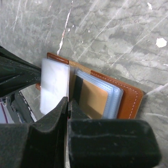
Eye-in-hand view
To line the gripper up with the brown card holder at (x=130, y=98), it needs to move 5 centimeters right.
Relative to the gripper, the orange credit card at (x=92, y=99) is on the right.
